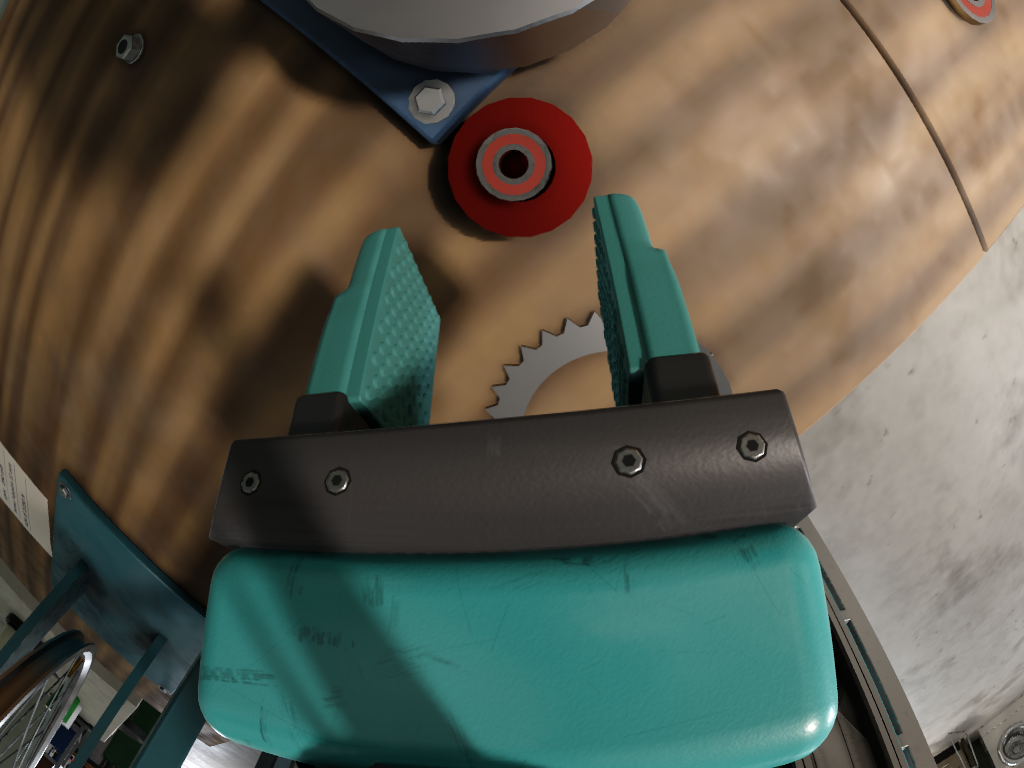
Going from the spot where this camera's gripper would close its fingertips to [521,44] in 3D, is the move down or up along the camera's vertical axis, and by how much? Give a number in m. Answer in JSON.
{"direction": "up", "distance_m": 0.087}

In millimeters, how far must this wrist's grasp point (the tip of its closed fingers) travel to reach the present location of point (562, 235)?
92

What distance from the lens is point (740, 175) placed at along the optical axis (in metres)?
0.19

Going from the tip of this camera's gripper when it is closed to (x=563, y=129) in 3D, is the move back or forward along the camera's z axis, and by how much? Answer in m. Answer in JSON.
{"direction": "forward", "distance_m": 0.047}

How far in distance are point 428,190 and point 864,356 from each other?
0.24 meters

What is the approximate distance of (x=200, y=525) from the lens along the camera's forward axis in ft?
1.02

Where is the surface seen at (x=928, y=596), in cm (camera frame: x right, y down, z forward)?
(184.2, 94.0, 140.5)

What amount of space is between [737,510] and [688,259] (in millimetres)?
176

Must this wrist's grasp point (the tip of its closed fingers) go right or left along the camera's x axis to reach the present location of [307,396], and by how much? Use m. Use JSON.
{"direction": "left", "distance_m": 0.038}

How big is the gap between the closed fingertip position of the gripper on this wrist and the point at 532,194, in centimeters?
6.7

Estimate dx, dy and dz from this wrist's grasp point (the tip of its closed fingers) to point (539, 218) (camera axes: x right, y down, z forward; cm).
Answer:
(1.3, -3.6, 6.3)

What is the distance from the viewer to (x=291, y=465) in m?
0.07

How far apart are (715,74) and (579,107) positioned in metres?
0.07

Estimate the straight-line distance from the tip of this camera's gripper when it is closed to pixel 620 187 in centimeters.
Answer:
10.2

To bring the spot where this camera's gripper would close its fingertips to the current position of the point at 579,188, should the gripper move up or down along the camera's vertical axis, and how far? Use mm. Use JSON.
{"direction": "up", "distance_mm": 47}

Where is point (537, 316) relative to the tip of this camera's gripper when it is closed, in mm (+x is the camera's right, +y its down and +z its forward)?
(13, 1, 98)

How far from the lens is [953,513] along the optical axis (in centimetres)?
123.3

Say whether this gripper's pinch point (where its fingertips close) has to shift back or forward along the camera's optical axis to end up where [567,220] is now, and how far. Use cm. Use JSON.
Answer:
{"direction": "forward", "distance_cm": 7.9}

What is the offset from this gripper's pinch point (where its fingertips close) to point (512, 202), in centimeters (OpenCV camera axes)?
(0.1, -4.2, 6.1)

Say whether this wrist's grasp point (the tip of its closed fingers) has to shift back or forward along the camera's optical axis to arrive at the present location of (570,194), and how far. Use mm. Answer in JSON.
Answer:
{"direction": "forward", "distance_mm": 58}
